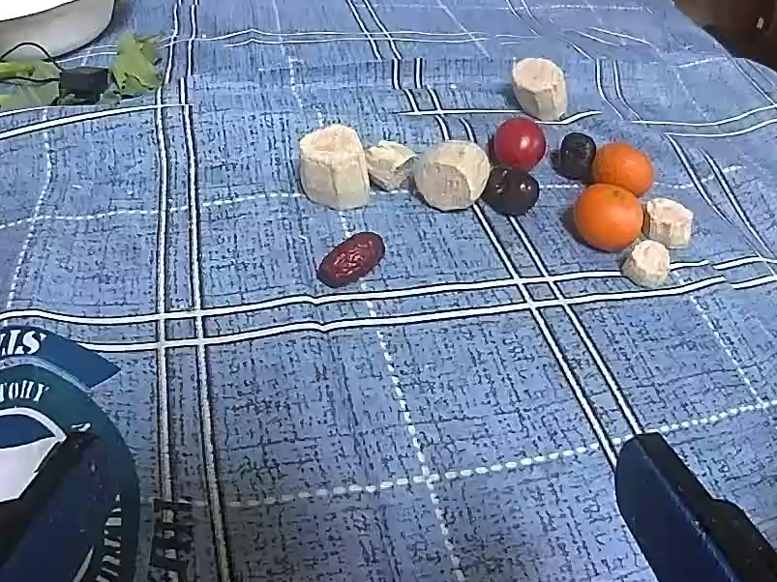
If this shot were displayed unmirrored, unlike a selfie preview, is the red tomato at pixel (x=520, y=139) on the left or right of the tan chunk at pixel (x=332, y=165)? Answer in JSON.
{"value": "right"}

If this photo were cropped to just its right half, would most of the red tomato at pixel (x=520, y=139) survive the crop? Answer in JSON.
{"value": "yes"}

